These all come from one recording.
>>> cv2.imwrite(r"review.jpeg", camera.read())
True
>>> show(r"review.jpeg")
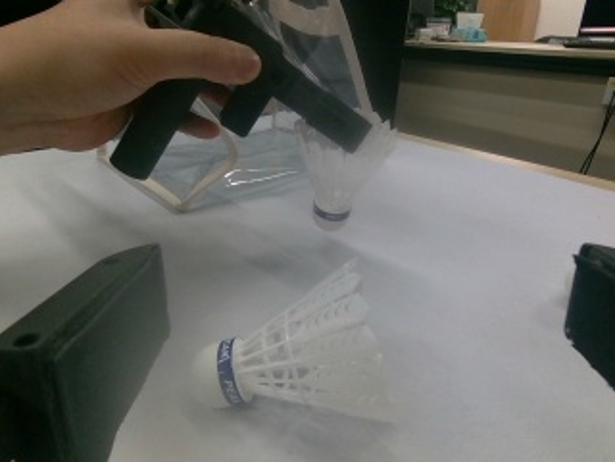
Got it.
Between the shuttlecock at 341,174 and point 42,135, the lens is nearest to point 42,135.
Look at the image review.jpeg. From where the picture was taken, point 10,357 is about 2in away.
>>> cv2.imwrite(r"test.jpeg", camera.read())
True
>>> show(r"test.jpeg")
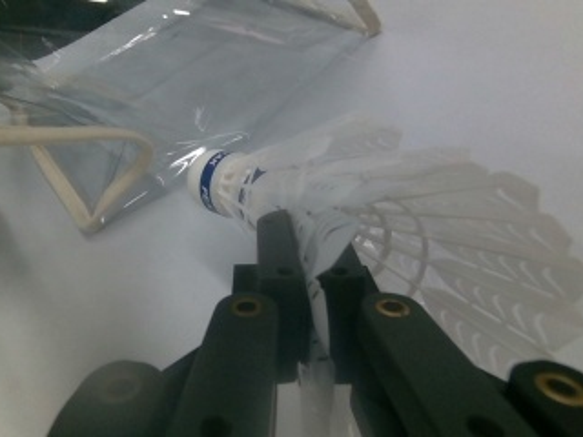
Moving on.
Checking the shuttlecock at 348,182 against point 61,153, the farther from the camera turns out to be point 61,153.
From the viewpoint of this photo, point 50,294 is 8in away.
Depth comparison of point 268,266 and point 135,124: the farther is point 135,124.
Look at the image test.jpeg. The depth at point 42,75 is 14in.
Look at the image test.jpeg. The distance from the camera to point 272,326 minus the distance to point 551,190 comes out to -5in.
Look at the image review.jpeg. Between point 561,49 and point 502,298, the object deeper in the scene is point 561,49.
